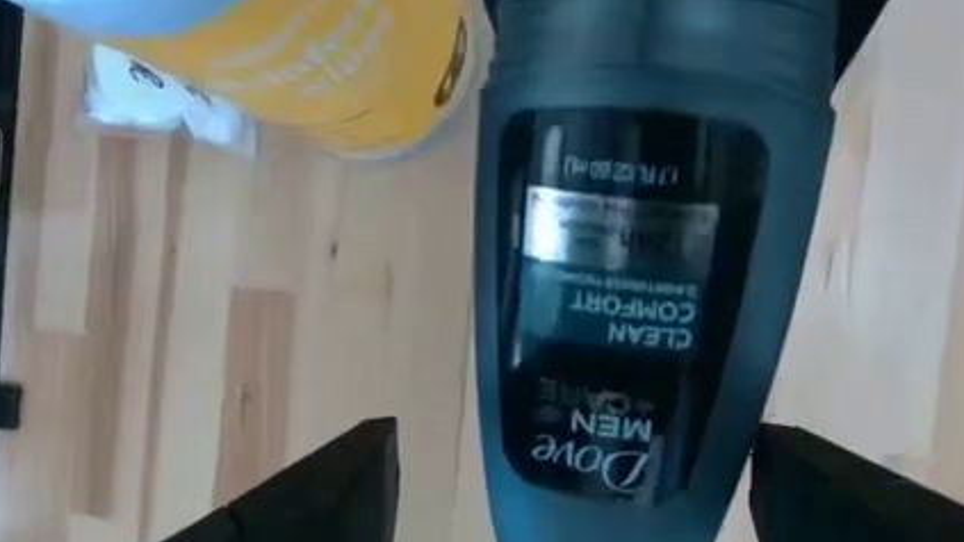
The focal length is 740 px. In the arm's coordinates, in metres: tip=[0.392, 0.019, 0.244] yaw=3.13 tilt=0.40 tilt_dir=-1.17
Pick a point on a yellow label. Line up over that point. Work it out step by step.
Yellow label: at (333, 53)
Where the gripper would land: (575, 444)
Gap right in the picture: about -0.088 m
Gap up in the picture: about 0.105 m
Picture right, in the arm's axes = (cos(yaw), sin(yaw)) = (cos(3.13), sin(3.13)) = (-1.000, 0.012)
Picture up, in the arm's axes = (-sin(yaw), cos(yaw)) = (-0.012, -1.000)
Move = gap right * picture right + gap up * picture up = -0.088 * (-1.000, 0.012) + 0.105 * (-0.012, -1.000) = (0.087, -0.106) m
New position = tip + move = (0.392, 0.019) + (0.087, -0.106) = (0.479, -0.087) m
Distance to move = sqrt(0.087^2 + (-0.106)^2) = 0.137 m
Lined up before the move (within 0.02 m)? 0.137 >= 0.02, so no
